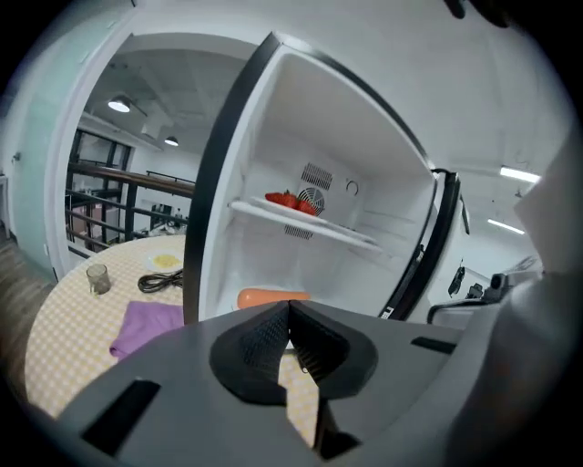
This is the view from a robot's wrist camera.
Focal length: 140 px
In this image, the depth of the orange sausage-like food at column 271, row 296 is roughly 27.3 cm.
The distance separating the orange sausage-like food at column 271, row 296 and the point at column 256, row 240 is roughly 13.0 cm.
Between the point at column 340, row 285 and the point at column 408, row 235, the lens is nearest to the point at column 408, row 235.
The camera's distance to the point at column 268, row 244 comes out to 32.4 cm.
Taking depth into account, the point at column 408, row 235 and the point at column 268, row 244 are 31.9 cm apart.
Of the point at column 256, row 240 and the point at column 249, row 190, the one nearer the lens is the point at column 249, row 190.
Seen from the camera, the point at column 413, row 212 lies at a depth of 23.8 cm.
From the point at column 340, row 285 to the point at column 249, row 190 it is 36.8 cm.
